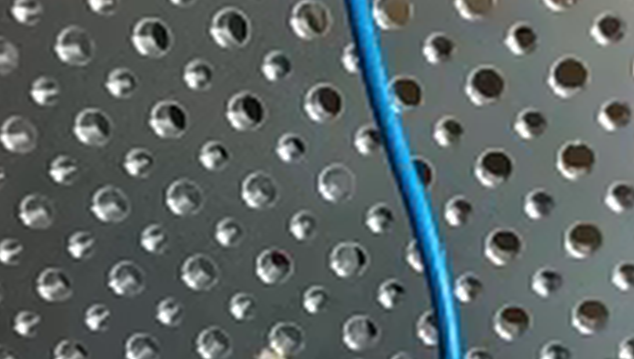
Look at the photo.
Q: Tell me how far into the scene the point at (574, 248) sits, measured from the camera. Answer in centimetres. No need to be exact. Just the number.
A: 26
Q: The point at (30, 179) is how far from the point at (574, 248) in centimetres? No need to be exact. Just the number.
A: 14
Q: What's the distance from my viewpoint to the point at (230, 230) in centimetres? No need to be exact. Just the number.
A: 29
